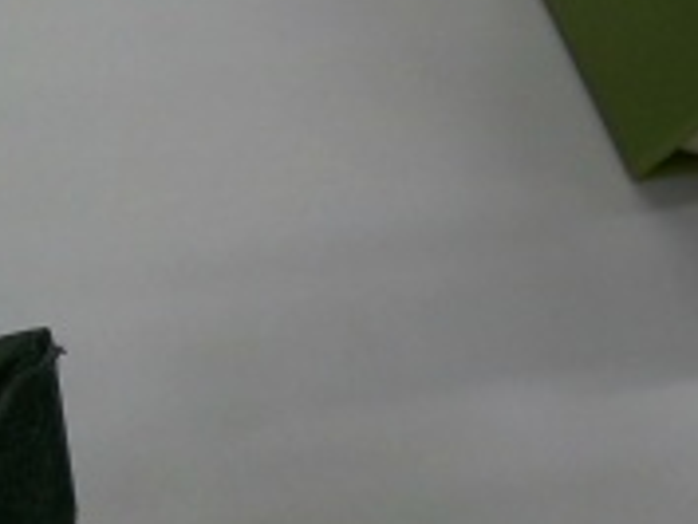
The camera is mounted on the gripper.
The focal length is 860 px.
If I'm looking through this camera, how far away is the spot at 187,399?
0.177 m
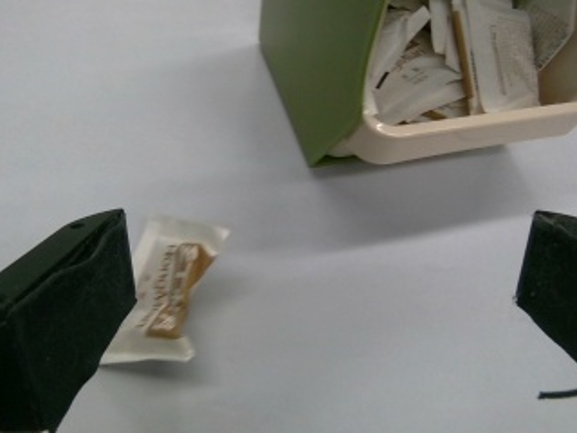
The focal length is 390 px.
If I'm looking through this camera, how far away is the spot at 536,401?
0.172 m
